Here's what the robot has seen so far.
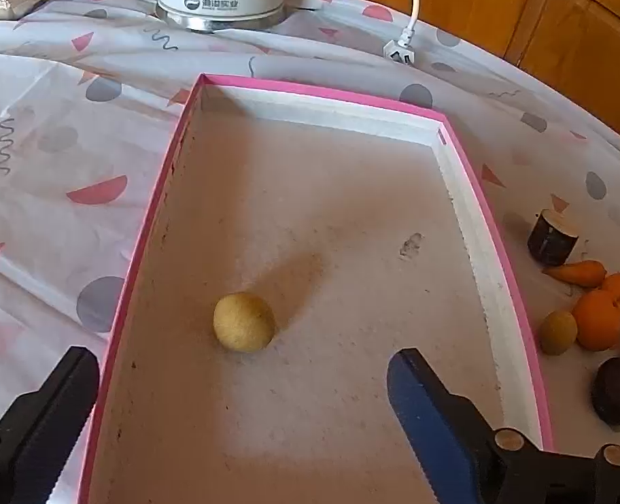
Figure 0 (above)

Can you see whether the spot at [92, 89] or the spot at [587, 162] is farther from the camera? That's the spot at [587, 162].
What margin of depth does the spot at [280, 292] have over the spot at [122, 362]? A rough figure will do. That's about 5 centimeters.
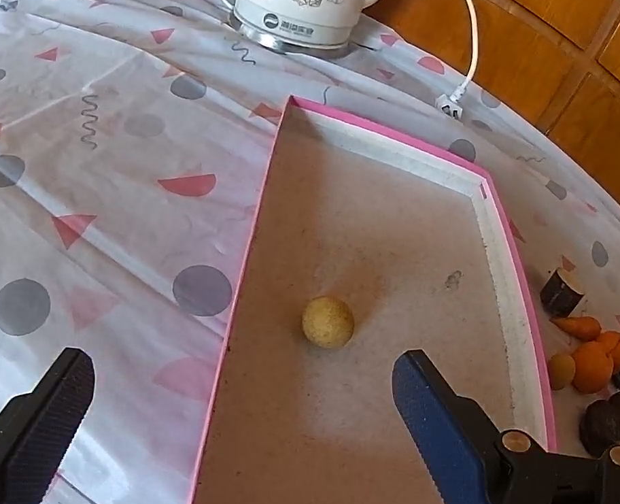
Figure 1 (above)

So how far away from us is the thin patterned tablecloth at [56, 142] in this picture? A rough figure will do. I'd estimate 24 centimeters.
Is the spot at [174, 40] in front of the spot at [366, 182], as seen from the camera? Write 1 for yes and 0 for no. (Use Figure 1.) 0
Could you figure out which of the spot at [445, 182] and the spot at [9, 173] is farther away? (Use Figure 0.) The spot at [445, 182], I'd say.
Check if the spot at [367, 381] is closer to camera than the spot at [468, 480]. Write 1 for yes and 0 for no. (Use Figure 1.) 0
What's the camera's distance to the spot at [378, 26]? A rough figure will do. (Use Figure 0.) Somewhere near 45 centimeters.
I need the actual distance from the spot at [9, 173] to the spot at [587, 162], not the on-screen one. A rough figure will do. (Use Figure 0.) My estimate is 52 centimeters.
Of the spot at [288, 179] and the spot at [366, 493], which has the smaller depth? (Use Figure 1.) The spot at [366, 493] is closest.
